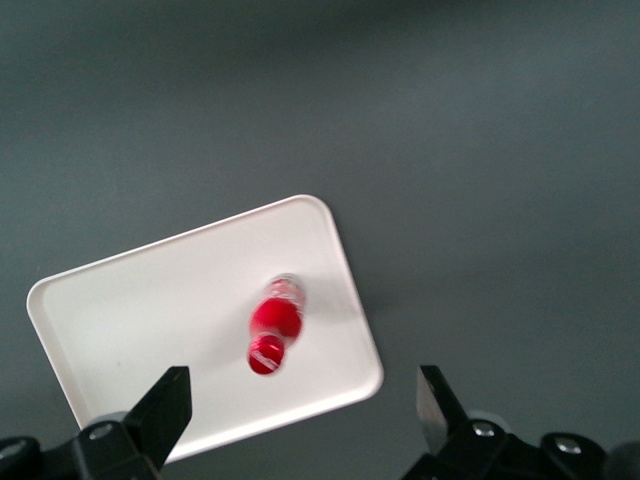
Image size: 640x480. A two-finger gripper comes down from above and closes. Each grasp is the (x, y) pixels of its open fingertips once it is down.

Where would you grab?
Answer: [[250, 315], [284, 377]]

